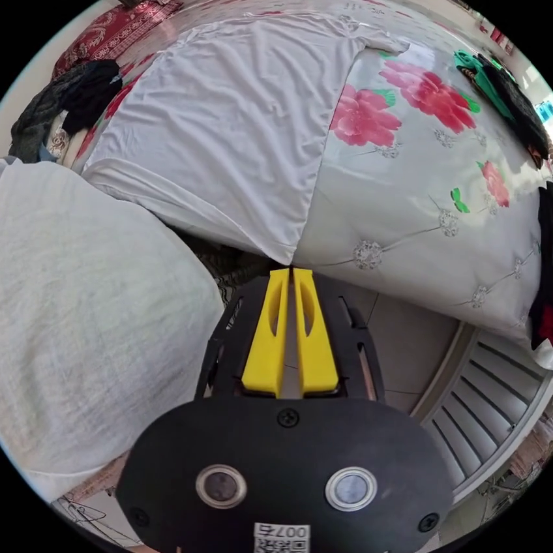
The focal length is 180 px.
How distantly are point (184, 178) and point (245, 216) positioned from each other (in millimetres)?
113

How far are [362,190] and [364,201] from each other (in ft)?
0.044

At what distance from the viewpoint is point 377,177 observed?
17.7 centimetres

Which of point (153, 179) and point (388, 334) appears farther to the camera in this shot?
point (388, 334)

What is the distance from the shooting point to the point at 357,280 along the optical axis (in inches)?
8.58

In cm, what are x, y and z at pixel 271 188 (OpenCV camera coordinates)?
(-0.6, -10.0, 19.5)

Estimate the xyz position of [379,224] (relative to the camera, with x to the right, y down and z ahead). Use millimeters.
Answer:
(115, -58, 182)

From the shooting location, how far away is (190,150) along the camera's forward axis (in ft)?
0.689

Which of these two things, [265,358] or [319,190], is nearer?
[265,358]

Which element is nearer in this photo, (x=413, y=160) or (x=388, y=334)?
(x=413, y=160)

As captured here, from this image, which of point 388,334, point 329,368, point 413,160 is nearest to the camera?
point 329,368

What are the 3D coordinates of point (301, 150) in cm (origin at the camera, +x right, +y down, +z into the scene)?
(3.0, -15.1, 18.9)

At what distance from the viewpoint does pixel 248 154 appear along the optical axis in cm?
19.8

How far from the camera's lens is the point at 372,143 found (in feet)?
0.581

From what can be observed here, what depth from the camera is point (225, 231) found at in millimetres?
223

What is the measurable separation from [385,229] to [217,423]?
21.9 centimetres

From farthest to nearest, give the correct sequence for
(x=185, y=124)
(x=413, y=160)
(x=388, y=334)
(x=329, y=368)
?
(x=388, y=334) > (x=185, y=124) > (x=413, y=160) > (x=329, y=368)

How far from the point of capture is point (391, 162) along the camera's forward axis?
0.570 ft

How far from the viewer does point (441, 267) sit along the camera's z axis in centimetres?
17.1

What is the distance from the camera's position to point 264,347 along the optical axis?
71 mm

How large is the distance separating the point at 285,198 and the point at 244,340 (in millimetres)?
167

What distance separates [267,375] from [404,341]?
1.269m

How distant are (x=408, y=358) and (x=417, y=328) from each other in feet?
0.803
